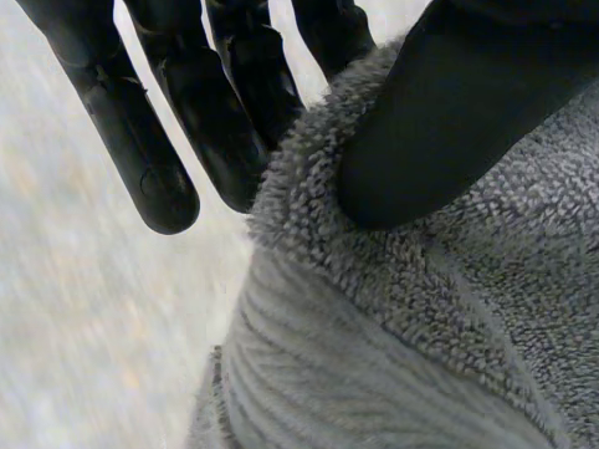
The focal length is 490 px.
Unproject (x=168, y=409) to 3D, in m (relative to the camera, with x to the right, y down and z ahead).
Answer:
(-0.176, 0.249, 0.660)

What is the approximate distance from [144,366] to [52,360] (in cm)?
11.2

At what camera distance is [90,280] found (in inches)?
24.71

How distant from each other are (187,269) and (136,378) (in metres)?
0.157

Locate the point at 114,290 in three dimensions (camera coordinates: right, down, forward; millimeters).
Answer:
(-239, 86, 636)

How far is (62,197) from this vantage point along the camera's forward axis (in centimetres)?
61.6

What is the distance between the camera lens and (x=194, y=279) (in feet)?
2.184

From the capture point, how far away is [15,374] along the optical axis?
1.987 feet

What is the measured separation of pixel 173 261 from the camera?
0.657m

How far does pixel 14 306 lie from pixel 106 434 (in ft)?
0.664

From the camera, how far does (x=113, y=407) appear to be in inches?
25.18

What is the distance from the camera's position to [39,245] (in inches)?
23.99

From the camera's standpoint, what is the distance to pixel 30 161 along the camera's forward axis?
1.981 feet

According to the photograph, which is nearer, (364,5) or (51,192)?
(51,192)

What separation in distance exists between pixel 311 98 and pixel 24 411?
0.558 meters

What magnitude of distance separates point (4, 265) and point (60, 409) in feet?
0.639

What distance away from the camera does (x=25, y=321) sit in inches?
23.91

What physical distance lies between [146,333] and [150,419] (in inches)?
4.55

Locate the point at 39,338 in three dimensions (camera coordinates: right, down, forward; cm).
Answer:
(-32.5, 14.3, 61.2)

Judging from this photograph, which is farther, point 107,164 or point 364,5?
point 364,5
